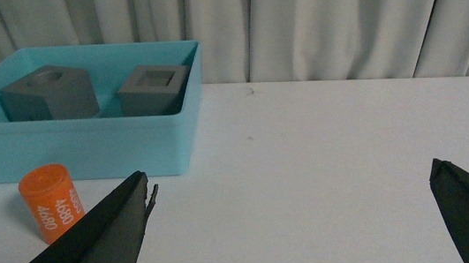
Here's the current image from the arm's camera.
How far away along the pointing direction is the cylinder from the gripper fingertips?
approx. 17.5 centimeters
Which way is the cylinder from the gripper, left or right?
left
